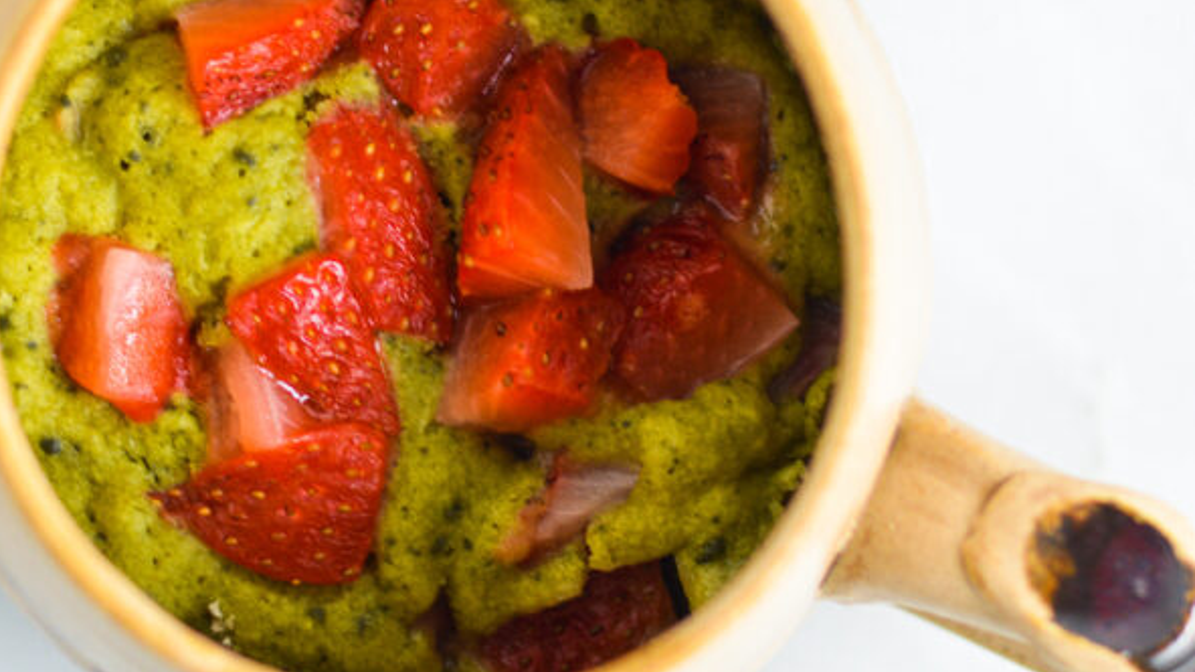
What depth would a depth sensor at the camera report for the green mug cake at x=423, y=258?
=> About 27.7 centimeters.
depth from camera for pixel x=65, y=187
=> About 26.9 centimeters.
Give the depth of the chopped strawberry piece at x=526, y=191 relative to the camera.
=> About 27.1 centimeters.
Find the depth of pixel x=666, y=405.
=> About 27.6 centimeters.
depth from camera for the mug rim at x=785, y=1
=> About 25.1 centimeters.
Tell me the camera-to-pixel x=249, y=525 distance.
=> About 27.2 centimeters.
